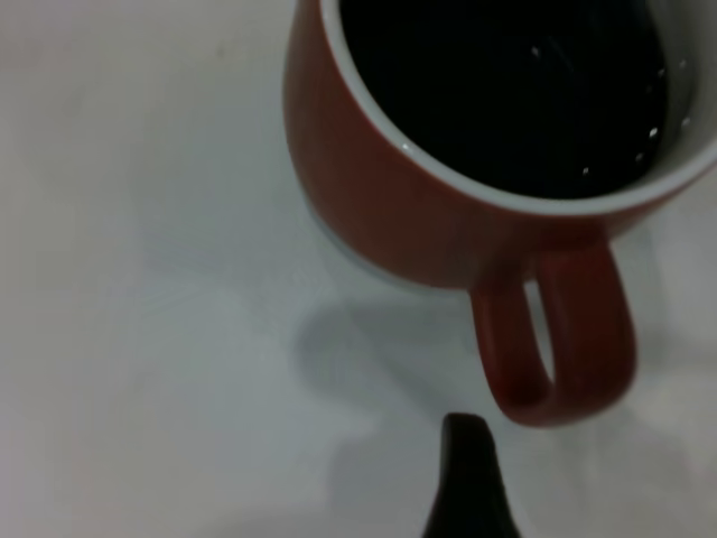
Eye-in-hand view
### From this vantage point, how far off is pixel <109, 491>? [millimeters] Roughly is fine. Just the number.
206

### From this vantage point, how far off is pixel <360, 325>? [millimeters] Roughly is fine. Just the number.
217

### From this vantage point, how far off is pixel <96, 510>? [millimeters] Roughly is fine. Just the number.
206

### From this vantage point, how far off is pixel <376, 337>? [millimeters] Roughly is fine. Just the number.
217

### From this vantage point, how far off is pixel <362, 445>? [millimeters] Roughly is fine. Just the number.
214

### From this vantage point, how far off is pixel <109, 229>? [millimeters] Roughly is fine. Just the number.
213

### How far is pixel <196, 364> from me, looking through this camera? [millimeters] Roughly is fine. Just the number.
212

